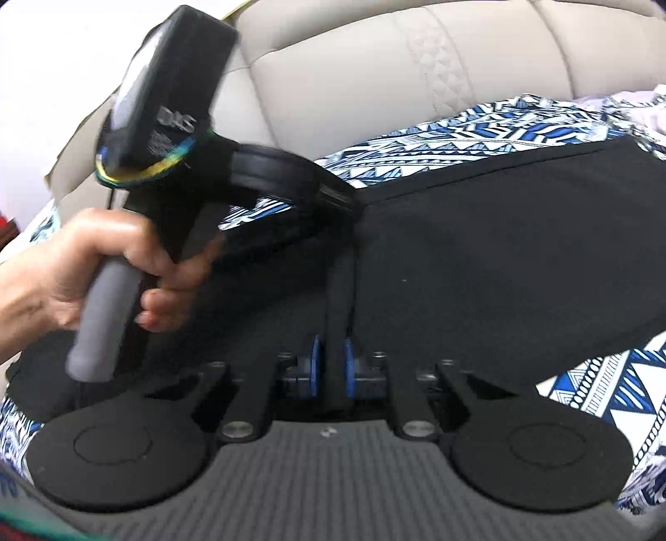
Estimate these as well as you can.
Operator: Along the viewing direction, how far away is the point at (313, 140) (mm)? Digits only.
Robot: 522
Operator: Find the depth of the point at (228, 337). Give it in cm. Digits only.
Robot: 17.9
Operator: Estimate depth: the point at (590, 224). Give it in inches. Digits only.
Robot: 5.9
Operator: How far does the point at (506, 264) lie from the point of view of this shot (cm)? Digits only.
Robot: 15.1
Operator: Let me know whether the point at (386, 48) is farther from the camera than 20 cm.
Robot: Yep
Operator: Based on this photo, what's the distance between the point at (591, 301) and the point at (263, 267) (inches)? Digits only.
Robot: 8.2
